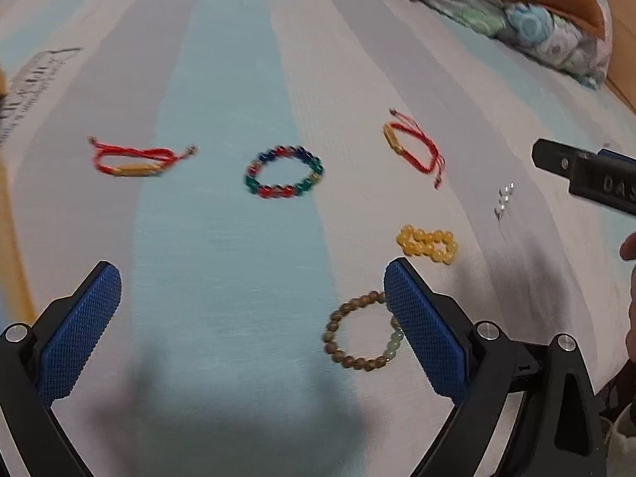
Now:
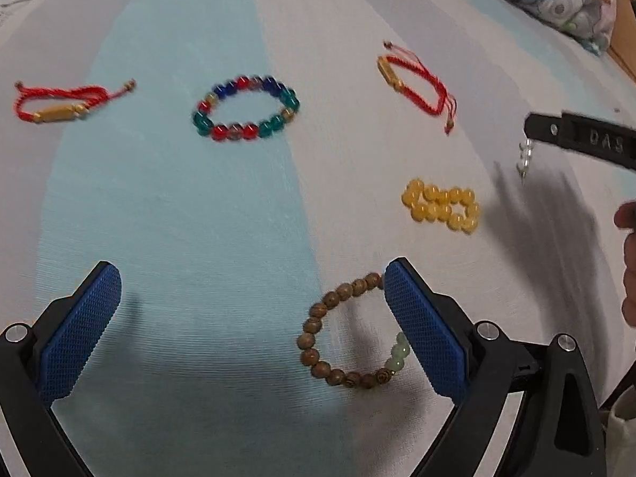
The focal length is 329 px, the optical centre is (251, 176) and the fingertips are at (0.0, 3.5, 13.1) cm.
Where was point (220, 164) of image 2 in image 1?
[267, 215]
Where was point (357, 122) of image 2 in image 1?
[366, 182]
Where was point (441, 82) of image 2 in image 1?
[434, 144]
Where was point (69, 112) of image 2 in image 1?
[145, 169]
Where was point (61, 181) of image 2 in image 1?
[146, 224]
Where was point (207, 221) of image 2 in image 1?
[260, 256]
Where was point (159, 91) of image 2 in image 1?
[215, 155]
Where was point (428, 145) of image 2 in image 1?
[420, 196]
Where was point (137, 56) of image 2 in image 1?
[193, 121]
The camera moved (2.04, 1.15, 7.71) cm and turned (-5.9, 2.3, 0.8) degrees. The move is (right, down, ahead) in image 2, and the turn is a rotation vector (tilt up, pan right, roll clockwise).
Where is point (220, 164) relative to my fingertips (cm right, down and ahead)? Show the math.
Same point in image 1: (267, 215)
Lens distortion: small
Corrected for the turn = (267, 215) rotated by (5.9, -2.3, -0.8) degrees = (254, 181)
Shift in x = 254 - 220 = 34 px
Pixels from centre = 254 - 251 = 3 px
Depth = (focal length * move right - pixels from centre * move ahead) / shift = (329 * 2.04 - 3 * 7.71) / 34 = (671.16 - 23.13) / 34 = 648.03 / 34 = 19.1 cm
Right of the camera = (x - centre x) * depth / focal length = (220 - 251) * 19.1 / 329 = -1.8 cm
Down from the camera = (y - centre y) * depth / focal length = (164 - 176) * 19.1 / 329 = -0.7 cm
From the fingertips = (right, down, depth) - fingertips = (-1.8, -0.7, 19.1) - (0.0, 3.5, 13.1) = (-1.8, -4.2, 6.0) cm
Would the fingertips close on that exact spot? no
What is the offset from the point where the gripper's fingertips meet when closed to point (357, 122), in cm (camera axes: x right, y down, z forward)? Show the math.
Same point in image 1: (366, 182)
Lens distortion: too large to triangulate
Depth by eye ≈ 21.9 cm
Right of the camera ≈ 7.4 cm
Down from the camera ≈ -3.8 cm
From the fingertips = (right, down, depth) - fingertips = (7.4, -3.8, 21.9) - (0.0, 3.5, 13.1) = (7.4, -7.3, 8.8) cm
Would the fingertips close on that exact spot? no
